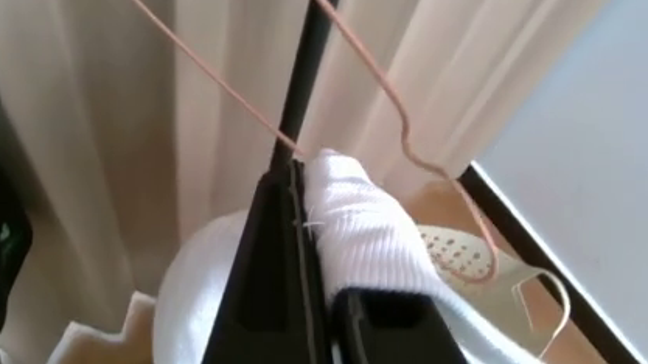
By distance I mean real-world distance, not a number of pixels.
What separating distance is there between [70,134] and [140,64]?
127 mm

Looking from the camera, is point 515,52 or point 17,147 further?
point 515,52

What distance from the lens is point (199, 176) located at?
0.851 m

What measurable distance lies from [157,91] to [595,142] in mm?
1150

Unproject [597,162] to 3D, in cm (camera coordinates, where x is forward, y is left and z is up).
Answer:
(137.1, -69.1, 4.8)

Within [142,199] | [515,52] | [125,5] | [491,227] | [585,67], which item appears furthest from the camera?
[491,227]

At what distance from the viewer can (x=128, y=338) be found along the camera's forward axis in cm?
120.7

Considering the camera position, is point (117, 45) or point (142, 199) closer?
point (117, 45)

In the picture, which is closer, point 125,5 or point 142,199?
point 125,5

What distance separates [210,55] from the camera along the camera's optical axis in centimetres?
63.5

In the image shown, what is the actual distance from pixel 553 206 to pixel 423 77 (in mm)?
761

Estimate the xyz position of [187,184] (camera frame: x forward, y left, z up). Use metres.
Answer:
(0.851, 0.236, -0.004)

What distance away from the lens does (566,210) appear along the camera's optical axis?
149.3 cm

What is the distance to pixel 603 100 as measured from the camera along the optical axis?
51.57 inches

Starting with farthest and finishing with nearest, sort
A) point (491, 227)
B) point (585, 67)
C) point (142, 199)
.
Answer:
point (491, 227)
point (585, 67)
point (142, 199)

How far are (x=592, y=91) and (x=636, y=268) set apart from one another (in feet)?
1.531

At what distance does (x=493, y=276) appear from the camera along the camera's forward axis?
129.3 cm

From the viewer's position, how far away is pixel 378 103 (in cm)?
99.3

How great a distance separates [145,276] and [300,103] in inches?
34.04

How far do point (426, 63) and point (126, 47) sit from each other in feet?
1.850

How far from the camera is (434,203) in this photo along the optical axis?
68.22 inches

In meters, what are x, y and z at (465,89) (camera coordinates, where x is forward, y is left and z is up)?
(1.123, -0.295, 0.196)

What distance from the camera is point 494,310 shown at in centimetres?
126.0
